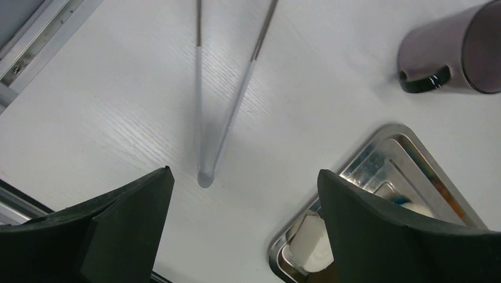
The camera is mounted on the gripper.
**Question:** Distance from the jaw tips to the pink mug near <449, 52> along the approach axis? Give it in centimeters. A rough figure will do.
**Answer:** 15

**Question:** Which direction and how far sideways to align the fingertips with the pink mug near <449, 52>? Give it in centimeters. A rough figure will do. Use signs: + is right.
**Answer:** 19

